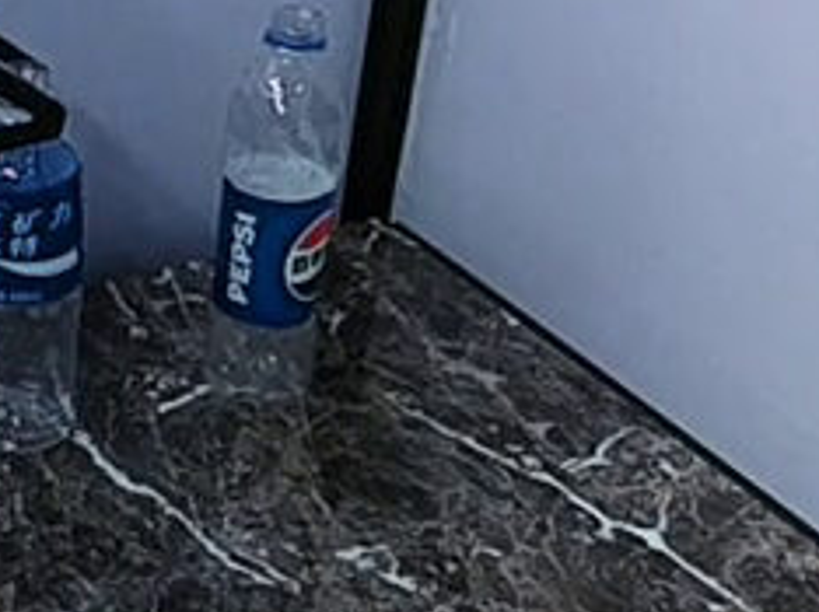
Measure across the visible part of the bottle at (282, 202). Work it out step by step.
Actual size ≈ 6.0 cm
Edge pixels: (220, 197), (335, 207)
Size in the image = √((335 - 220)² + (207 - 197)²) = 115 px
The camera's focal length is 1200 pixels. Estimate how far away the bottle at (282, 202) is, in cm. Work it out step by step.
Distance = focal length × actual size / size in the image = 1200 × 6.0 / 115 = 62.6 cm
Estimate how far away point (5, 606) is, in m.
0.525
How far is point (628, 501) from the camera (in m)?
0.651
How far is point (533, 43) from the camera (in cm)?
79.3
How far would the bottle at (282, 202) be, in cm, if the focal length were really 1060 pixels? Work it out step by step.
Distance = focal length × actual size / size in the image = 1060 × 6.0 / 115 = 55.3 cm
